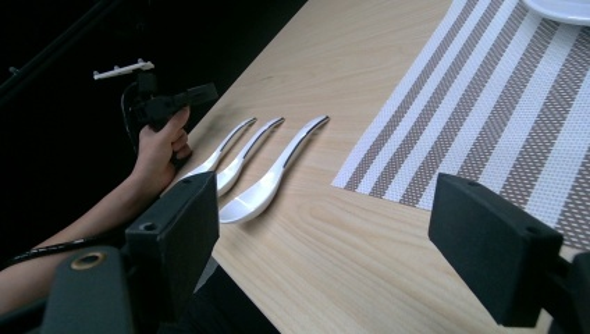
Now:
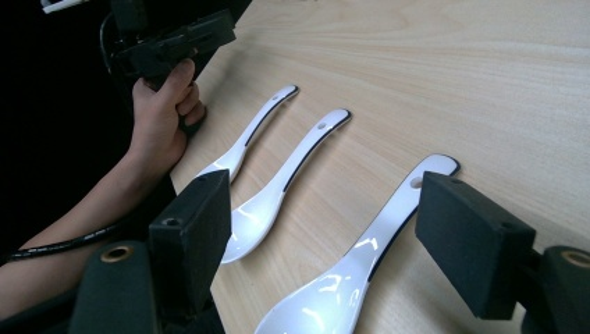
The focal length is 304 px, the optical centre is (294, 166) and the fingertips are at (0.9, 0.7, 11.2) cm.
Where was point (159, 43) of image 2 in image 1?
[167, 97]
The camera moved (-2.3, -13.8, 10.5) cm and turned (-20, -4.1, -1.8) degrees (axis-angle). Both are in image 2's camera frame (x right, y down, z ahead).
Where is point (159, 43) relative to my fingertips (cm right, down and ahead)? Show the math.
Match in image 1: (167, 97)
Lens distortion: small
Corrected for the turn = (167, 97) rotated by (20, 4.1, 1.8) degrees = (178, -30)
Disparity in y = -30 − 43 = -73 px
Pixels from centre = -30 − 166 = -196 px
Depth = (focal length × move down − pixels from centre × move ahead) / disparity = (304 × (-13.8) − (-196) × 10.5) / (-73) = (-4195.2 − (-2058)) / (-73) = -2137.2 / (-73) = 29.3 cm
Right of the camera ≈ -13.2 cm
Down from the camera ≈ -12.0 cm
From the fingertips = (right, down, depth) − fingertips = (-13.2, -12.0, 29.3) − (0.9, 0.7, 11.2) = (-14.1, -12.7, 18.1) cm
Would closing now pinch that exact spot? no
